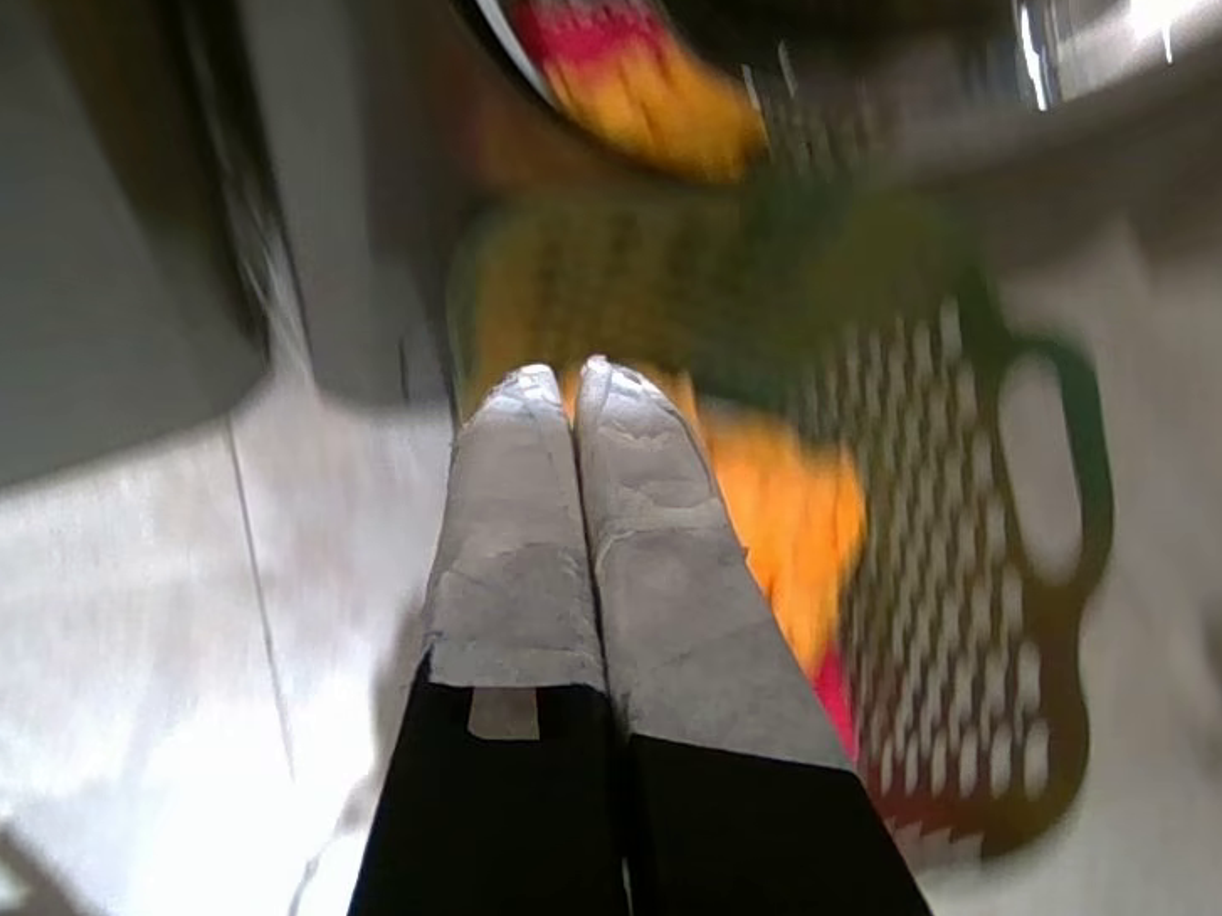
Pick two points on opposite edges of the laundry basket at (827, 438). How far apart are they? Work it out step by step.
Actual span: about 35.4 cm
Endpoints: (586, 194), (1083, 697)
Apparent span = sqrt((1083 - 586)^2 + (697 - 194)^2) = 707 px
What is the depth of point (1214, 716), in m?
0.823
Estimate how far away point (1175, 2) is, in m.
0.535
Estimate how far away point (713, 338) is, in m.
0.762
